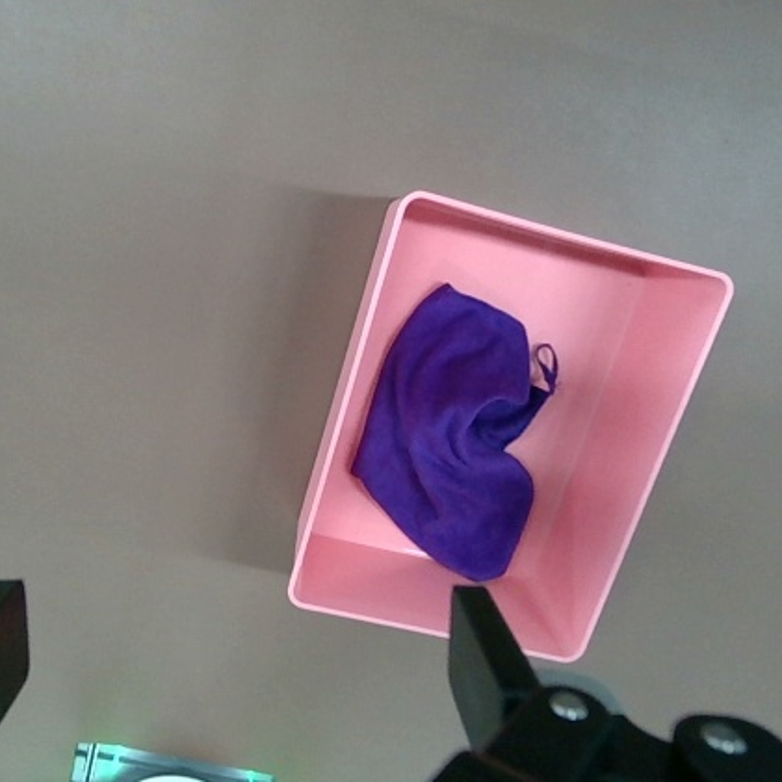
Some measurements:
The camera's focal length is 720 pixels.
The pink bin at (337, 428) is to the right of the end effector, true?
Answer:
yes
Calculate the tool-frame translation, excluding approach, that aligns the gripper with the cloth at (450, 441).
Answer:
To line the gripper up with the cloth at (450, 441) in its own frame, it should move 14.0 cm to the right and 7.1 cm down.
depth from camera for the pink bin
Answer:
The camera sees the pink bin at a depth of 51.9 cm.
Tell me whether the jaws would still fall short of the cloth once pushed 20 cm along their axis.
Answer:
yes
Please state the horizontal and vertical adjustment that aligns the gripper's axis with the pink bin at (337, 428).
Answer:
In gripper coordinates, pointing the fingers straight at the pink bin at (337, 428) calls for a shift of 4.5 cm to the right and 4.5 cm down.
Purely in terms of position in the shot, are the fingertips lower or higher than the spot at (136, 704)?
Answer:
The fingertips are higher in the shot.
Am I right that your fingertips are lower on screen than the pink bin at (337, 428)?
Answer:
Yes.
